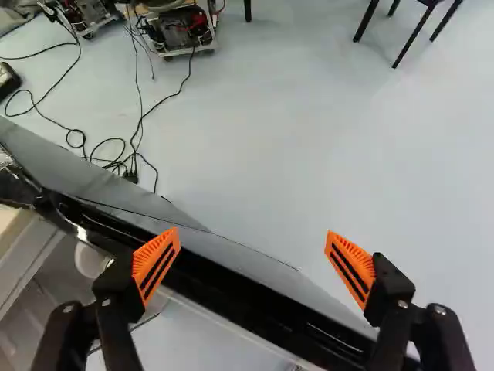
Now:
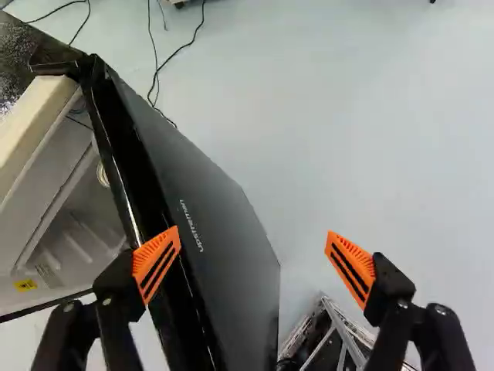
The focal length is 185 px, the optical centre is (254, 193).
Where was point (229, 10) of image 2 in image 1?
[214, 66]
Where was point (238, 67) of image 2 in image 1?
[220, 119]
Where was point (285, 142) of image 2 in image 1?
[263, 192]
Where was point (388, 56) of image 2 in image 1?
[355, 115]
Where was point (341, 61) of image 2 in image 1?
[314, 118]
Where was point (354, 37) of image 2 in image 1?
[325, 98]
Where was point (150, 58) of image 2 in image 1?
[135, 105]
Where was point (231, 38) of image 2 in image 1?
[215, 92]
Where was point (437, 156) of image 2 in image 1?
[403, 209]
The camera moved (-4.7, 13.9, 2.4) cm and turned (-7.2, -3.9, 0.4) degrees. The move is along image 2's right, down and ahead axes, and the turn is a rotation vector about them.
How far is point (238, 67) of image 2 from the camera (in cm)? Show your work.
Match in image 1: (220, 119)
Lens distortion: small
With the camera's turn undone = (220, 119) rotated by (7.2, 3.9, -0.4) degrees = (231, 92)
Parallax in y = 92 - 67 = 25 px
Pixels from centre = 92 - 193 = -101 px
Depth = (focal length × move down - pixels from centre × move ahead) / parallax = (185 × 13.9 - (-101) × 2.4) / 25 = (2571.5 - (-242.4)) / 25 = 2813.9 / 25 = 112.6 cm
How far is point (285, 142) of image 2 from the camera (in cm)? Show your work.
Match in image 1: (263, 192)
Lens distortion: small
With the camera's turn undone = (263, 192) rotated by (7.2, 3.9, -0.4) degrees = (276, 168)
Parallax in y = 168 - 142 = 26 px
Pixels from centre = 168 - 193 = -25 px
Depth = (focal length × move down - pixels from centre × move ahead) / parallax = (185 × 13.9 - (-25) × 2.4) / 26 = (2571.5 - (-60)) / 26 = 2631.5 / 26 = 101.2 cm
